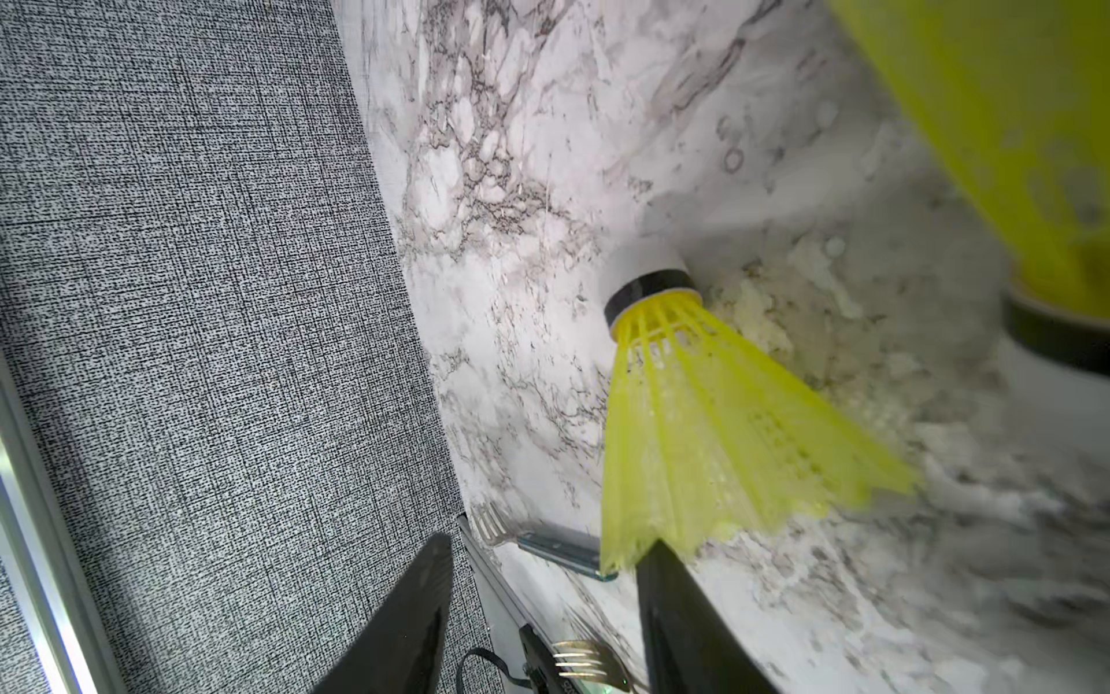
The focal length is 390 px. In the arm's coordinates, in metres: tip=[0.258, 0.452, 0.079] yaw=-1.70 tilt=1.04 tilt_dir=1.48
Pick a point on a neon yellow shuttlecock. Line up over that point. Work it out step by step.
Neon yellow shuttlecock: at (992, 70)
Going straight down, the gripper lands at: (719, 455)
Gap right in the image ≈ 0.024 m
Gap up in the image ≈ 0.095 m
Image right, in the arm's axes = (cos(yaw), sin(yaw)) = (cos(-1.70), sin(-1.70)) = (-0.129, -0.992)
Image up, in the arm's axes = (-sin(yaw), cos(yaw)) = (0.992, -0.129)
Move = gap right × image right + gap up × image up = 0.024 × (-0.129, -0.992) + 0.095 × (0.992, -0.129) = (0.091, -0.036) m
Target = tip + move = (0.258, 0.452) + (0.091, -0.036) = (0.349, 0.416) m
Distance to move = √(0.091² + (-0.036)²) = 0.098 m
Lined up to begin with (within 0.02 m)? 0.098 ≥ 0.02, so no
